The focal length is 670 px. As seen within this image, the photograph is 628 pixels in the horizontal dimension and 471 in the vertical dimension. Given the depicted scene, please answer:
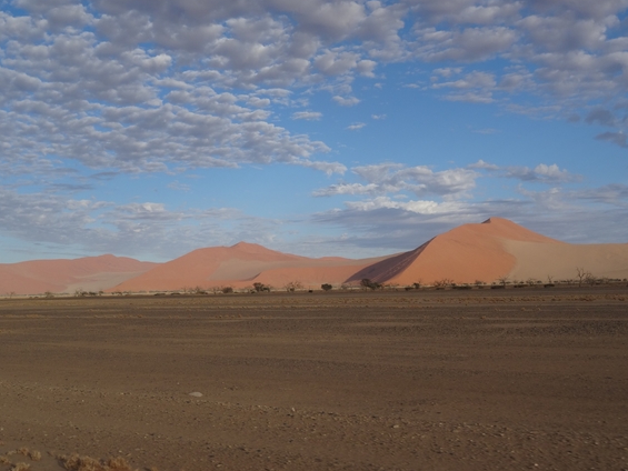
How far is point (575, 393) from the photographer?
39.1 feet

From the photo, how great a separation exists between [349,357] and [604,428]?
9.75m

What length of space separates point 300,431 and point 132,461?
239 cm

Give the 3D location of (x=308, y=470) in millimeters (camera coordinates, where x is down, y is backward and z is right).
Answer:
(2667, -7615, -63)

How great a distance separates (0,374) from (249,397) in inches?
317

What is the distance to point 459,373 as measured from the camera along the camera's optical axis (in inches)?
582

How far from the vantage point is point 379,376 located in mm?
14825

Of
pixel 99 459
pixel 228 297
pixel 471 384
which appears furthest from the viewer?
pixel 228 297

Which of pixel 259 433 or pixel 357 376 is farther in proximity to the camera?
pixel 357 376

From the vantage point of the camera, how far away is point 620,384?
12808 mm

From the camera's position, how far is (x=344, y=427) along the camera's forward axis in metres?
9.68

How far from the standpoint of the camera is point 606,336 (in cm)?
2216

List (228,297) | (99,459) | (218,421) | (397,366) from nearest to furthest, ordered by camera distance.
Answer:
(99,459) → (218,421) → (397,366) → (228,297)

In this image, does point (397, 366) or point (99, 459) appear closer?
point (99, 459)

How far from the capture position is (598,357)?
17007 mm

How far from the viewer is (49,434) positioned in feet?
32.5

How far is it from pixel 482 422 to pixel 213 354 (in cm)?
1164

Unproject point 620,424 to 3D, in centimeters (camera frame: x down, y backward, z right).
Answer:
(266, -938, 431)

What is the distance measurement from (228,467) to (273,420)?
99.0 inches

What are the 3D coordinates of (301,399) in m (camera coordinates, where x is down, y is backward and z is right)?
(2.99, -12.24, -0.22)

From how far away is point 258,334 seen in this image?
26487 millimetres

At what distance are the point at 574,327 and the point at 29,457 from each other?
21.9 metres
